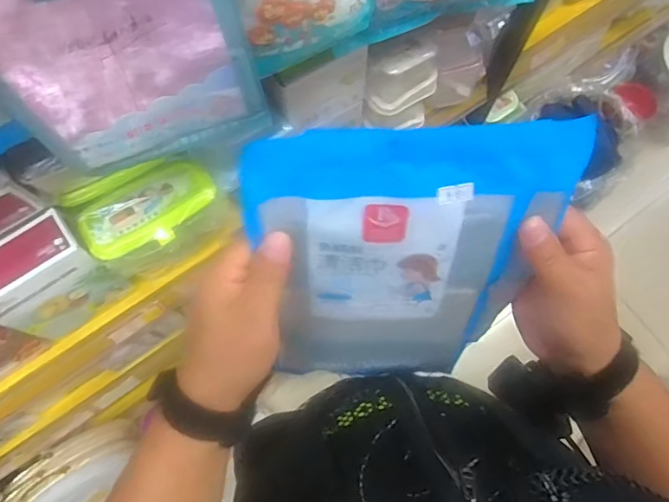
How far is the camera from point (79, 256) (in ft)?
2.103

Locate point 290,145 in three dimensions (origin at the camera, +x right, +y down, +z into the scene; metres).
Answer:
(-0.023, -0.055, 0.265)

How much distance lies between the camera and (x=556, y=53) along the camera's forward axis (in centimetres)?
106.9

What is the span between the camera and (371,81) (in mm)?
730

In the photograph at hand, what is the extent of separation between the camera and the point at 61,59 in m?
0.367

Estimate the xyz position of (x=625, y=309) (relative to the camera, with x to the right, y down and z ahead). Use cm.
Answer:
(88.3, 17.7, 153.3)

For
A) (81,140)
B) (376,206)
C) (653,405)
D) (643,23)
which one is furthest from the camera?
(643,23)

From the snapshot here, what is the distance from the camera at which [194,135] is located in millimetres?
481

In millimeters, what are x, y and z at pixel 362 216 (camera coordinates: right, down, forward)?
(17, -21, 305)

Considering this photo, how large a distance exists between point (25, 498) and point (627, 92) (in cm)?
194.1

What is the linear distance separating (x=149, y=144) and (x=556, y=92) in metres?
0.956

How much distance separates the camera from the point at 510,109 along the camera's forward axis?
3.716 ft

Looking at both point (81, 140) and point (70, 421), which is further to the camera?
point (70, 421)

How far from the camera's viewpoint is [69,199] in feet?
2.151

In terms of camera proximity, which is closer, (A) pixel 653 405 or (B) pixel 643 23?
(A) pixel 653 405

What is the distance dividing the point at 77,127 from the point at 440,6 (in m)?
0.381

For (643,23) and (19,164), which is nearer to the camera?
(19,164)

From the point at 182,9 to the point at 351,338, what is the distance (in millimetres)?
276

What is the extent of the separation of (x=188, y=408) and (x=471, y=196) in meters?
0.222

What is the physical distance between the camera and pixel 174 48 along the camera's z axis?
0.389 meters

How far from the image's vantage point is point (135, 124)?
439 millimetres

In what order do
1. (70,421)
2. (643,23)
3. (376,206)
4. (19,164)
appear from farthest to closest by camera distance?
(643,23), (70,421), (19,164), (376,206)

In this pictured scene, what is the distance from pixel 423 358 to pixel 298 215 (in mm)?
208
